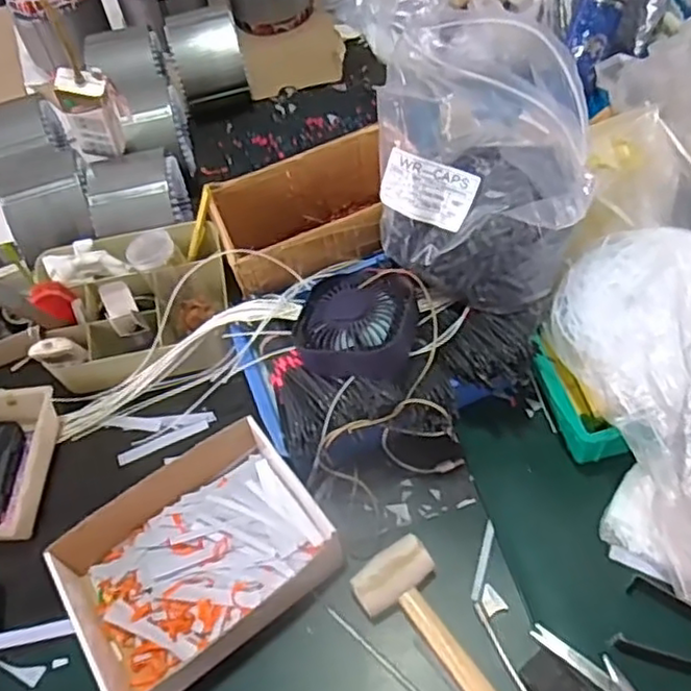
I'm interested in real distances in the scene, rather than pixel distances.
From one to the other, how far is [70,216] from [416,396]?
530 mm

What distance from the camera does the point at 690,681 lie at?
0.63 m

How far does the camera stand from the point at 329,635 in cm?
68.4

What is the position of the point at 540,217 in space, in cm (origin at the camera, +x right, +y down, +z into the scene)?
(19.2, -12.7, 66.2)

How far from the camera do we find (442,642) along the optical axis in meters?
0.66

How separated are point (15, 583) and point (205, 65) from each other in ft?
2.60

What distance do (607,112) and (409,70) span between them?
0.39 metres

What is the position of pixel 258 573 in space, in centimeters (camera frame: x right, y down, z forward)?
(-8.8, 23.2, 70.9)

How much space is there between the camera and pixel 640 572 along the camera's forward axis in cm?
67.7

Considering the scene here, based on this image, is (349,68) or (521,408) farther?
(349,68)

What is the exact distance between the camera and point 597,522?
0.72 metres

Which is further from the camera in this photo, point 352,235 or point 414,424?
point 352,235

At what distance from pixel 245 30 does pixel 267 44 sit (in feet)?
0.19

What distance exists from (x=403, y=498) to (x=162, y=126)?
2.023ft

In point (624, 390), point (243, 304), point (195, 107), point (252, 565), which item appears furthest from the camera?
point (195, 107)

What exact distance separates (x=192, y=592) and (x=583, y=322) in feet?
1.58

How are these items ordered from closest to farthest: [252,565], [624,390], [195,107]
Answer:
1. [624,390]
2. [252,565]
3. [195,107]

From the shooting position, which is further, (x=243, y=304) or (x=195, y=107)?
(x=195, y=107)

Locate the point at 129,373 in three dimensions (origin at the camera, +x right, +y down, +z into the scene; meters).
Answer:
(-0.273, 0.035, 0.863)

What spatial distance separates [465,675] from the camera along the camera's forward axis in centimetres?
64.3

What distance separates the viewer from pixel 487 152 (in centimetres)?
66.9

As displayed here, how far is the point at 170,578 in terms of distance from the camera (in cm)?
70.8

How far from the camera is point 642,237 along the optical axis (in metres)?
0.71
